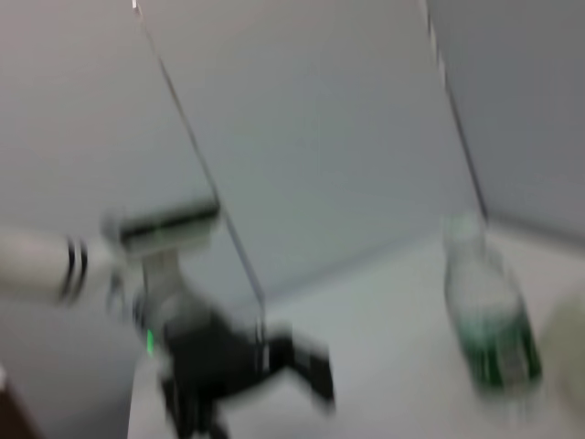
1. Is the separation between the point at 428,45 and the camera under 200 cm? (yes/no)
yes
2. How far into the scene is the point at 478,137, counting from the camera? Measure in centimetres. A rough figure will do.
84
3. What's the camera's distance to the point at 526,35? Measure in centimetres. A rough figure will do.
65
4. Report the depth value at the point at 319,407. Measure in centimetres. A rough figure will do.
58
5. At what distance from the camera does the point at 313,55 appear? Measure in centimetres. A rough figure will do.
83
6. Quick one: depth of the point at 72,65? Measure in centimetres. A rough figure will do.
77
7. Tell me the distance between the camera and the point at 191,400. Measure in centimetres. A rough figure will do.
39
8. Estimate the true distance between the point at 319,407 and the point at 428,45. Measure in centimetres. A rough figure will do.
57
